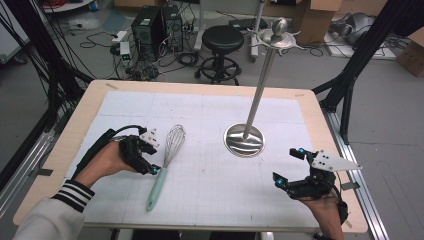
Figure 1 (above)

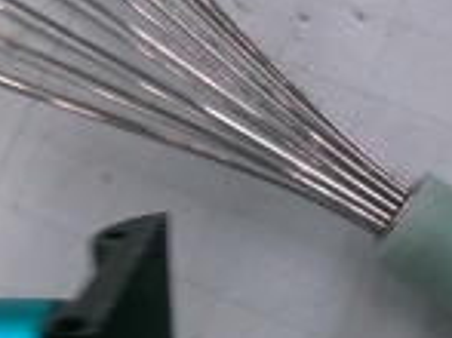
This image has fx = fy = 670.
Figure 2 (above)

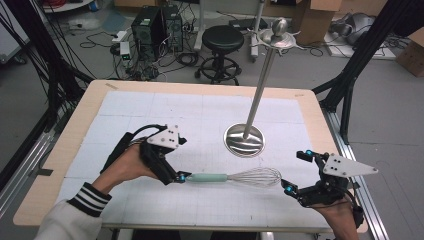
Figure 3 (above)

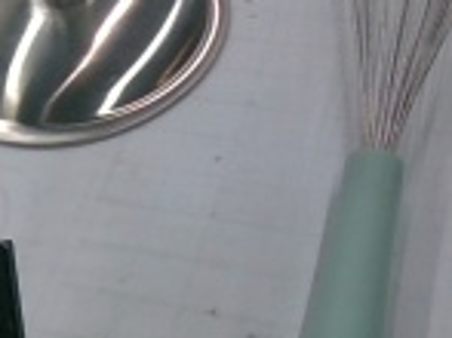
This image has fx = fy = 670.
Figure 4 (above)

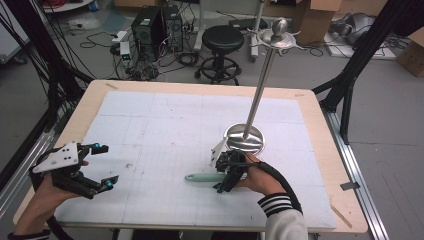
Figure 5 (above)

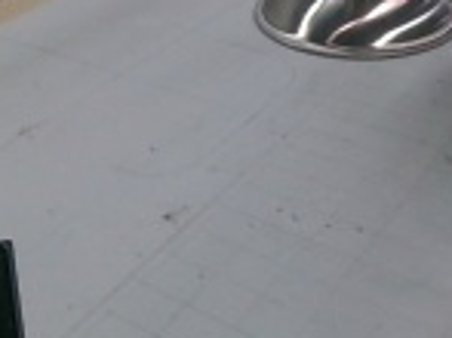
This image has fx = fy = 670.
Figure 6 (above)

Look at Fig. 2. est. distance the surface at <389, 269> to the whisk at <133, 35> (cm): 8.7
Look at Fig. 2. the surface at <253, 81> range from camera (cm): 16.9
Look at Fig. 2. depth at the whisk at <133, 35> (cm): 17.6
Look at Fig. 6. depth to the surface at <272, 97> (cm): 40.2
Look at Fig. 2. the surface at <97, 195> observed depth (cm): 16.8
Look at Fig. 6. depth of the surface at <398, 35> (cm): 44.5
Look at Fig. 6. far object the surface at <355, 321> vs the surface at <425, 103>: surface at <425, 103>
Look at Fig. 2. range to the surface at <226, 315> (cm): 15.7
